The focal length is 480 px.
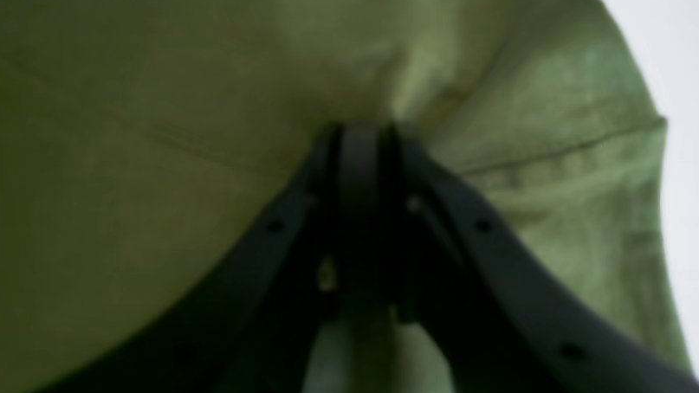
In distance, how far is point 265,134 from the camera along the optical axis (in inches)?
4.85

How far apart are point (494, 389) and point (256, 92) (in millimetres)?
90

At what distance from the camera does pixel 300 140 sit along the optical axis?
12.2 cm

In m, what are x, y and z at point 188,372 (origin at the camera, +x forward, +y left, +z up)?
(0.055, 0.018, -0.020)

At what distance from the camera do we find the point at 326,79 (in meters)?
0.123

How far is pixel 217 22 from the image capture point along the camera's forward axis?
0.412 ft

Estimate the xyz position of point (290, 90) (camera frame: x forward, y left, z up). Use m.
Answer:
(0.124, 0.015, 0.028)

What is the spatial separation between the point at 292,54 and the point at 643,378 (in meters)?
0.105

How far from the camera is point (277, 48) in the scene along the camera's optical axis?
0.125 meters

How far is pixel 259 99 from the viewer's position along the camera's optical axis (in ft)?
0.408

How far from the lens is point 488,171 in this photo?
116mm

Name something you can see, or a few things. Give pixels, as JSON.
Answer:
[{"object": "T-shirt", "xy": [85, 130]}]

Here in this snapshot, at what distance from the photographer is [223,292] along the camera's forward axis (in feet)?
0.224
